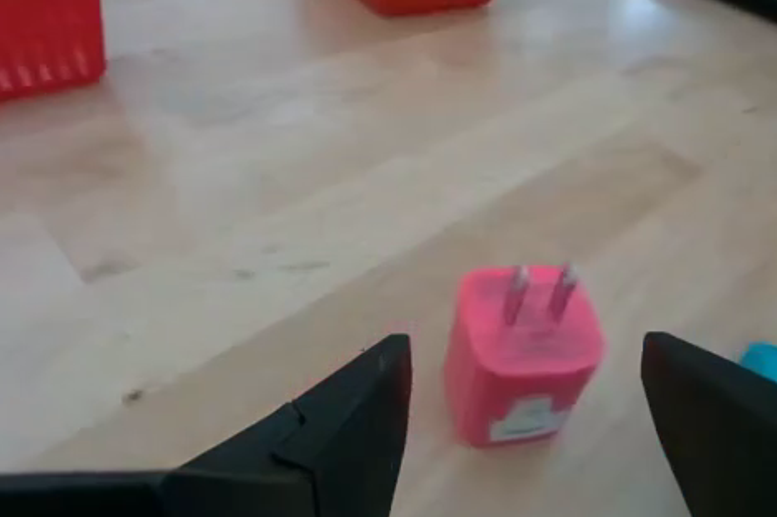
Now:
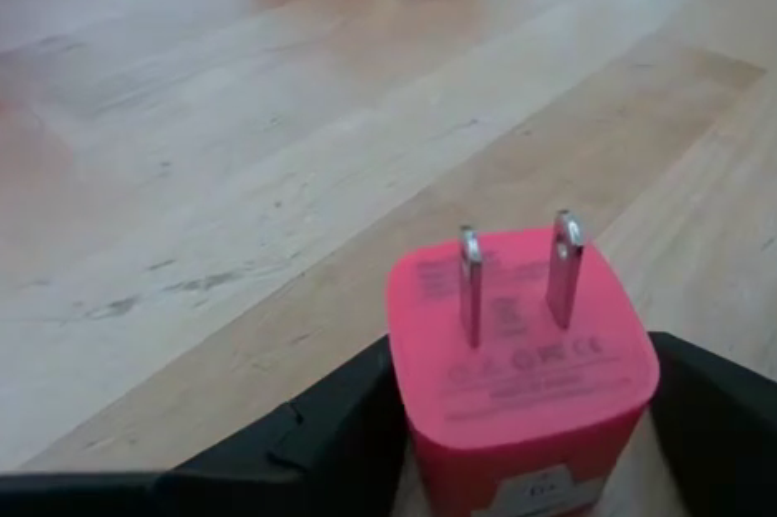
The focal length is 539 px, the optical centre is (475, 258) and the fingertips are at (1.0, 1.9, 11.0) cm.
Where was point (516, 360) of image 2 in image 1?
[530, 336]
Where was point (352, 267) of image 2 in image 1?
[405, 270]
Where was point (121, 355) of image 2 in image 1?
[244, 310]
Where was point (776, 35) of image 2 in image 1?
[715, 142]
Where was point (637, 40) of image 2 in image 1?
[616, 129]
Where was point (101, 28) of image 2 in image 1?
[198, 48]
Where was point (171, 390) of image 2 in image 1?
[281, 337]
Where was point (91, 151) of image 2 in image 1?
[202, 155]
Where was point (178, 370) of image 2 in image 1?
[285, 324]
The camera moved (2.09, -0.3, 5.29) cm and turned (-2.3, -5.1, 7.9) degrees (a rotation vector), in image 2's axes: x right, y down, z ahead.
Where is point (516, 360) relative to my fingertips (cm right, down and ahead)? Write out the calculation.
Match in image 1: (530, 336)
Lens distortion: small
With the camera's turn undone = (530, 336) rotated by (2.3, 5.1, -7.9) degrees = (587, 303)
Parallax in x = 587 − 516 = 71 px
Pixels from centre = 587 − 475 = 112 px
Depth = (focal length × move right − pixels from centre × move ahead) ÷ parallax = (539 × 2.09 − 112 × 5.29) ÷ 71 = (1126.51 − 592.48) ÷ 71 = 534.03 ÷ 71 = 7.5 cm
Right of the camera = (x − centre x) × depth ÷ focal length = (516 − 475) × 7.5 ÷ 539 = 0.6 cm
Down from the camera = (y − centre y) × depth ÷ focal length = (360 − 258) × 7.5 ÷ 539 = 1.4 cm
Offset = (right, down, depth) − fingertips = (0.6, 1.4, 7.5) − (1.0, 1.9, 11.0) = (-0.4, -0.5, -3.5) cm
Would closing now pinch that exact spot? maybe
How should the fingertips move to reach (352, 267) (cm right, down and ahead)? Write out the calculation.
Match in image 1: (405, 270)
Lens distortion: small
With the camera's turn undone = (405, 270) rotated by (2.3, 5.1, -7.9) degrees = (454, 255)
Parallax in x = 454 − 352 = 102 px
Pixels from centre = 454 − 475 = -21 px
Depth = (focal length × move right − pixels from centre × move ahead) ÷ parallax = (539 × 2.09 − (-21) × 5.29) ÷ 102 = (1126.51 − (-111.09)) ÷ 102 = 1237.6 ÷ 102 = 12.1 cm
Right of the camera = (x − centre x) × depth ÷ focal length = (352 − 475) × 12.1 ÷ 539 = -2.8 cm
Down from the camera = (y − centre y) × depth ÷ focal length = (267 − 258) × 12.1 ÷ 539 = 0.2 cm
Offset = (right, down, depth) − fingertips = (-2.8, 0.2, 12.1) − (1.0, 1.9, 11.0) = (-3.8, -1.7, 1.1) cm
Would closing now pinch that exact spot? no
